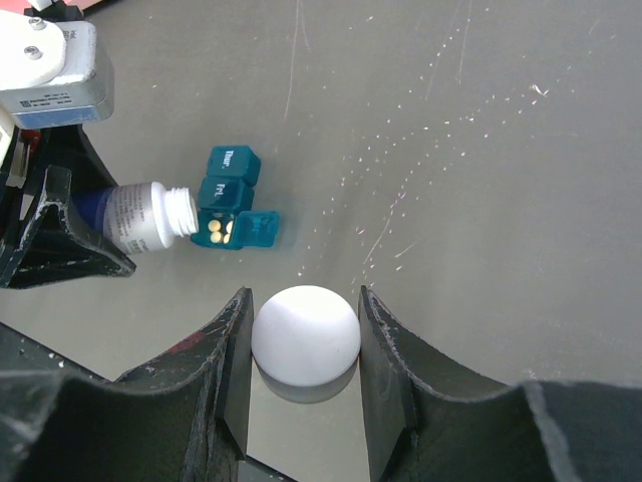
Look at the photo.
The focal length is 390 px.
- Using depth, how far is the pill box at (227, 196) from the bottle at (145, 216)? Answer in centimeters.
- I get 6.9 cm.
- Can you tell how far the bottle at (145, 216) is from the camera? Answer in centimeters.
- Depth: 26.9 cm.
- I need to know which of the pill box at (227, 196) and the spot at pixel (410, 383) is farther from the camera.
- The more distant is the pill box at (227, 196).
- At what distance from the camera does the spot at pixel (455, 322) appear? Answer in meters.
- The depth is 0.258 m.
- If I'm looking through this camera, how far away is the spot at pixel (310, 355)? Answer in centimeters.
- Roughly 12.7 cm from the viewpoint.
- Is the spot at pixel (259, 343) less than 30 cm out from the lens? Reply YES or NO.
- YES.
